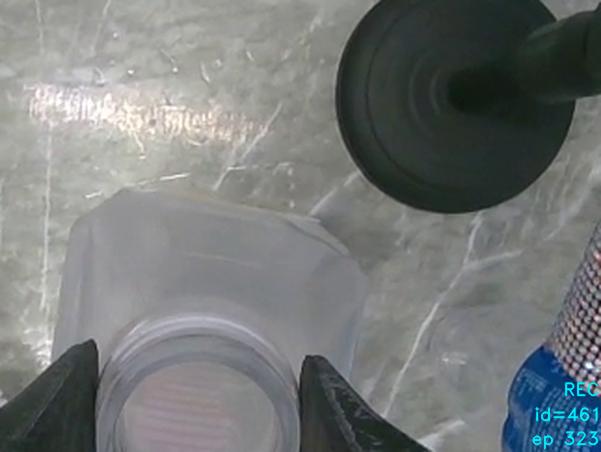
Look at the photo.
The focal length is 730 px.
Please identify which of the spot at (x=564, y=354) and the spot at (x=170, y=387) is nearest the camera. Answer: The spot at (x=170, y=387)
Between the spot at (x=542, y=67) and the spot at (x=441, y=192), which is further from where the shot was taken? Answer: The spot at (x=441, y=192)
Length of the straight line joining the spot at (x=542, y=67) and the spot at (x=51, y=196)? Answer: 22.4 cm
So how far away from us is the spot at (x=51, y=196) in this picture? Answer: 34.3 cm
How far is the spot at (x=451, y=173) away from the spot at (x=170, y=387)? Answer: 23.4 cm
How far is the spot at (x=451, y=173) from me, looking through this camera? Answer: 34.7 cm
